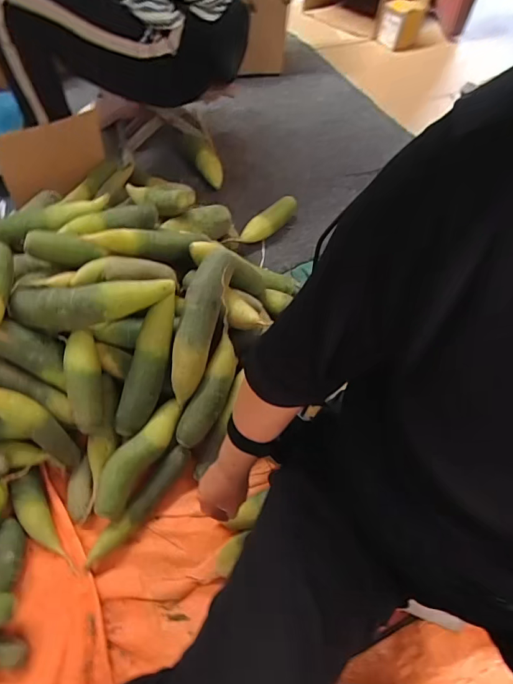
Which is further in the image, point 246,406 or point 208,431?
point 208,431

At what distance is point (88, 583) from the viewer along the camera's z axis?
0.626 meters

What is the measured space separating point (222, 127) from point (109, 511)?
125.2 cm

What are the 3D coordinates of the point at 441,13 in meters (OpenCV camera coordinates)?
(0.608, -1.095, 1.803)

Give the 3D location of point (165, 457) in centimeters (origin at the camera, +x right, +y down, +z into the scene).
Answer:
(-16.9, 21.7, 72.5)

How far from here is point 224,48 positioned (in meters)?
1.155

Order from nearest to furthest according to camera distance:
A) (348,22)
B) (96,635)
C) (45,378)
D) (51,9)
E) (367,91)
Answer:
(96,635) → (45,378) → (51,9) → (367,91) → (348,22)

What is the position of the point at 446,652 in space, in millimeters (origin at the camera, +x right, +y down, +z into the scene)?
(289, 485, 623)

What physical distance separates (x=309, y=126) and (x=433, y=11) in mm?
687

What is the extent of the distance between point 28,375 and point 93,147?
0.736 meters

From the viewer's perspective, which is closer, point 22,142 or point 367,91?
point 22,142

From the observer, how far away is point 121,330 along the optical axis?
0.771 metres

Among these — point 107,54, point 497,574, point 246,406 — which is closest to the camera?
point 497,574

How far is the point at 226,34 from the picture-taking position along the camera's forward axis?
1.125m

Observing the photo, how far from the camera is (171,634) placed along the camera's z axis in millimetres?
604

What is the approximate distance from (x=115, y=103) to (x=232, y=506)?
4.317ft

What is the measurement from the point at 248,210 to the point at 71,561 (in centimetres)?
109.1

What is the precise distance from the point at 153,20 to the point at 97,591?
1.160 m

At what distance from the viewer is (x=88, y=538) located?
68.4cm

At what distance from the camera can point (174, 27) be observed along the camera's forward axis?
1023 millimetres

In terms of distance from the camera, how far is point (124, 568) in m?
0.657

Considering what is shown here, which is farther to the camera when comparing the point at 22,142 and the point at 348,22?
the point at 348,22

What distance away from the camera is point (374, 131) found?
4.888ft
